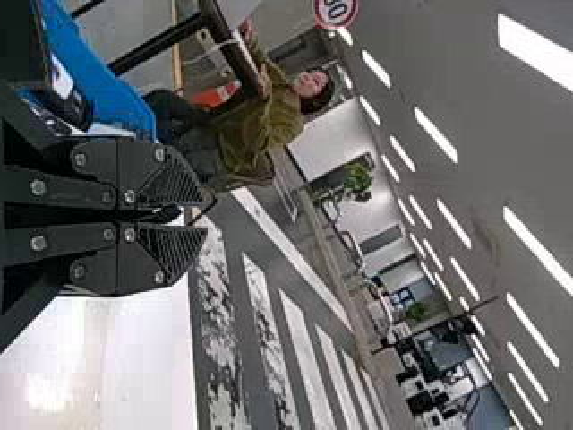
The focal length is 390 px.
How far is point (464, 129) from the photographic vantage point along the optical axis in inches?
183.30

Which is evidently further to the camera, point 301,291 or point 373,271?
point 373,271

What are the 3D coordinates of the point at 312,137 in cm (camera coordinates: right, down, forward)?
(53.4, -154.4, 769.0)

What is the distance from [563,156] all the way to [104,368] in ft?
11.638

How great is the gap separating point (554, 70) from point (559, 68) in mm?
58

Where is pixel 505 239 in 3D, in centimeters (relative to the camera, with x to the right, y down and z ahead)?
(300.4, 33.2, 502.0)

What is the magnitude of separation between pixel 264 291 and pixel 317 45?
5.364 m

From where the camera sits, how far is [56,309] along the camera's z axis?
416 millimetres

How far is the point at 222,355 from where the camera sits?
2.277 meters

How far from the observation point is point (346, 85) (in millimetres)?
7361

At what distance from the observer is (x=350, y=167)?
776.2cm

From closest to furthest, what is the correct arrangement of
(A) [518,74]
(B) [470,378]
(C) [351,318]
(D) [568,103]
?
1. (D) [568,103]
2. (A) [518,74]
3. (C) [351,318]
4. (B) [470,378]

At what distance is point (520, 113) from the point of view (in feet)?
10.717

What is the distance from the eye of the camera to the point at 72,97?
588 mm

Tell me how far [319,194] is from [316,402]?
5266 mm

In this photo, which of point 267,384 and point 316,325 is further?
point 316,325

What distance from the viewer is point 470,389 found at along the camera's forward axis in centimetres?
875.9

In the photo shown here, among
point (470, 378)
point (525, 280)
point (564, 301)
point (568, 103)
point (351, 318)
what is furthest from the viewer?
point (470, 378)

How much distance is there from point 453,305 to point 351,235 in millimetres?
2769

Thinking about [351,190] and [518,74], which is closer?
[518,74]

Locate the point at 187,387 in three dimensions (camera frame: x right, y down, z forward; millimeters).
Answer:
(-131, 232, 538)

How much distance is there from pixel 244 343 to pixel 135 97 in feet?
7.204

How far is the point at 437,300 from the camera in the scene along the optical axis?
8.052 meters
